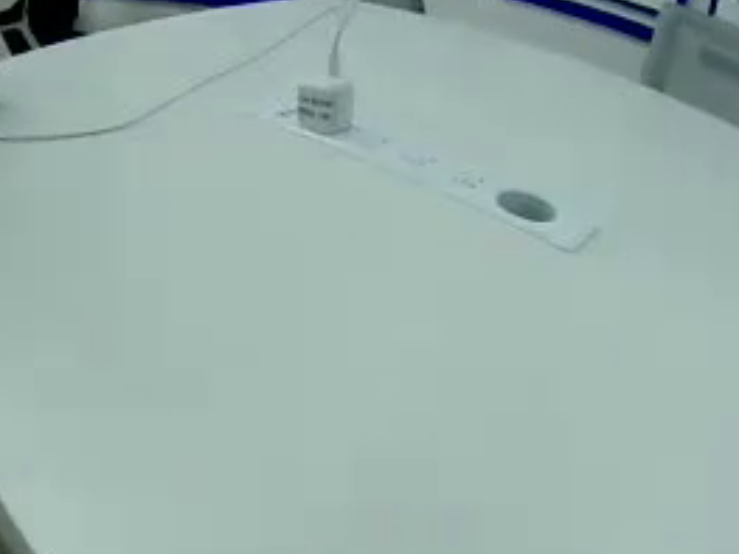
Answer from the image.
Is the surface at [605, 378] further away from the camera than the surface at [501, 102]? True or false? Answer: False.
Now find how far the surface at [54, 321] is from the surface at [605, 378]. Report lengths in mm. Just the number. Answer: 252
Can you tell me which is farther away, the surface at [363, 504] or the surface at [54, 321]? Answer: surface at [54, 321]
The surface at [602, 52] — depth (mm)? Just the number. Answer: 1879
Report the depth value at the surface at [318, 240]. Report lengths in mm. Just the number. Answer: 318
